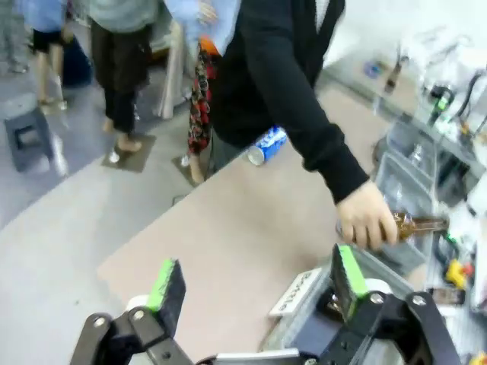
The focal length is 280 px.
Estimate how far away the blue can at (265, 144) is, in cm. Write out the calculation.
Real size ≈ 5.7 cm
Endpoints: (260, 138), (275, 154)
Size in the image = √((275 − 260)² + (154 − 138)²) = 22 px
Distance from the camera = focal length × real size ÷ size in the image = 280 × 5.7 ÷ 22 = 72.5 cm
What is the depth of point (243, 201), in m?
0.627
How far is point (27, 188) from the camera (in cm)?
141.5
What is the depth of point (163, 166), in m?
1.832
